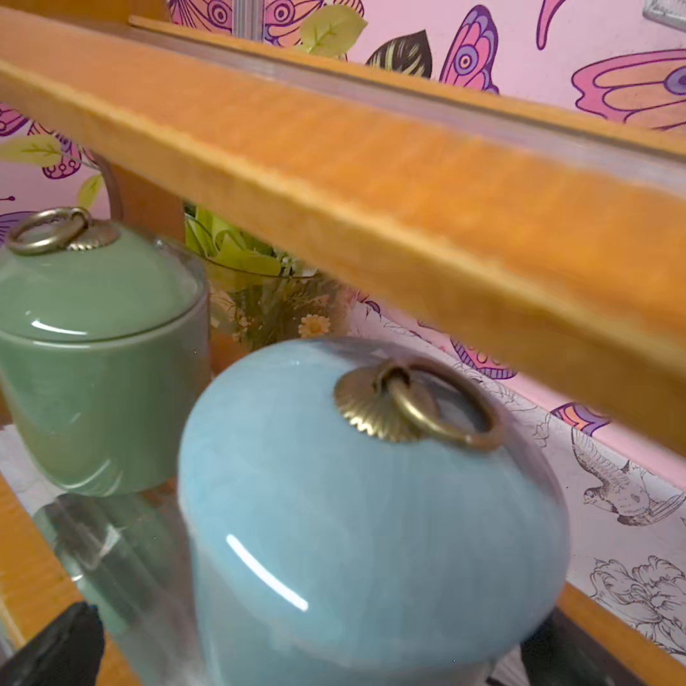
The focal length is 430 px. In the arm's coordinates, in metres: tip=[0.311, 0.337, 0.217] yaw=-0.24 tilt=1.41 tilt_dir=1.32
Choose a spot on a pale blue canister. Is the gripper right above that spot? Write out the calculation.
Pale blue canister: at (368, 534)
Where the gripper would land: (310, 627)
Offset right in the image ~ 0.005 m
Offset up in the image ~ -0.005 m (measured in the arm's xy plane; from this camera angle, the point appears above the landing spot)
Image right, in the arm's axes = (cos(yaw), sin(yaw)) = (cos(-0.24), sin(-0.24)) = (0.971, -0.238)
Image up, in the arm's axes = (-sin(yaw), cos(yaw)) = (0.238, 0.971)
Move = offset right * image right + offset up * image up = 0.005 * (0.971, -0.238) + (-0.005) * (0.238, 0.971) = (0.004, -0.006) m
New position = tip + move = (0.311, 0.337) + (0.004, -0.006) = (0.315, 0.331) m
Length of the move = sqrt(0.004**2 + (-0.006)**2) = 0.007 m
Lined up (within 0.02 m)? 0.007 < 0.02, so yes
